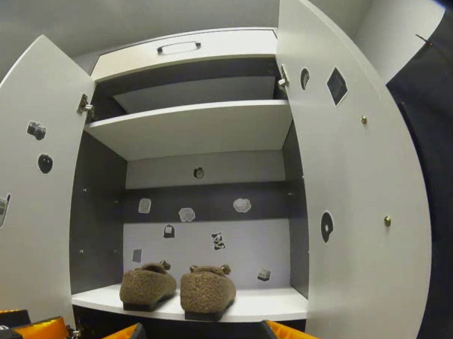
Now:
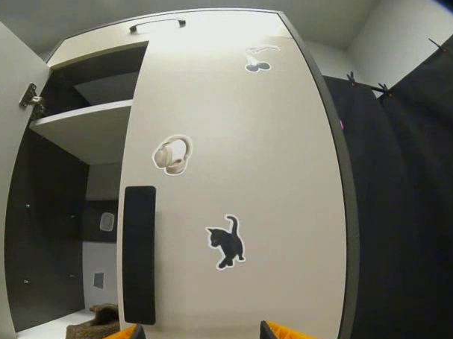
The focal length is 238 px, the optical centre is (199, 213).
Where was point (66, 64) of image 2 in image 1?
[107, 78]
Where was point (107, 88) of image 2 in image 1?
[140, 98]
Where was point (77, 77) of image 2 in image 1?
[116, 88]
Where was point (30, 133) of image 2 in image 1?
[85, 134]
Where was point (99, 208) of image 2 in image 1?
[138, 195]
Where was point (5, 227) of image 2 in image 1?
[68, 205]
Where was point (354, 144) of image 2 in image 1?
hidden
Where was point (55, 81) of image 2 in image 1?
[99, 92]
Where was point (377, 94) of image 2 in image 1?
hidden
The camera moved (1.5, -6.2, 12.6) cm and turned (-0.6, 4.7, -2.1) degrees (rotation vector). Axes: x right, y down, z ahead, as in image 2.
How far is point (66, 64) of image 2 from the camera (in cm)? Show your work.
Match in image 1: (107, 78)
Lens distortion: too large to triangulate
Estimated depth ≈ 34.7 cm
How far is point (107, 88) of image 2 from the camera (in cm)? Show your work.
Match in image 1: (140, 98)
Lens distortion: too large to triangulate
Estimated depth ≈ 47.6 cm
